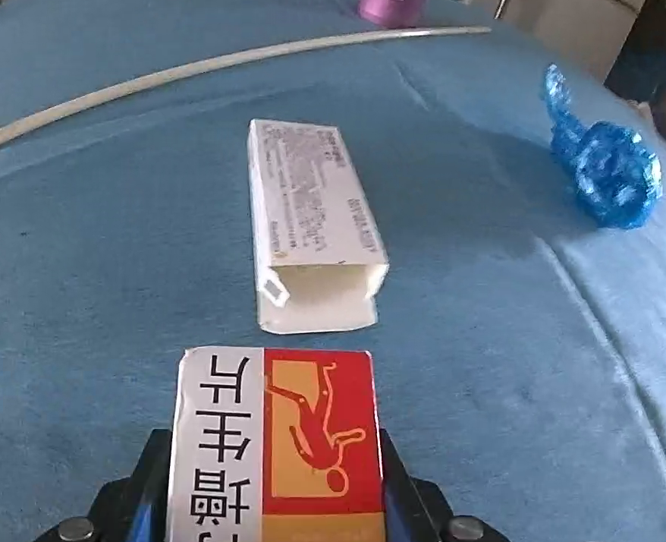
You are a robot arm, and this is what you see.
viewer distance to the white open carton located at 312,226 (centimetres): 17.4
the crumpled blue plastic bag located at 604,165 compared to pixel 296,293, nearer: pixel 296,293
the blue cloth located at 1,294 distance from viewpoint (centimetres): 14.0
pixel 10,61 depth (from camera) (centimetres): 24.8
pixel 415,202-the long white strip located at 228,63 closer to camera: pixel 415,202
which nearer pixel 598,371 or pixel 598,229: pixel 598,371
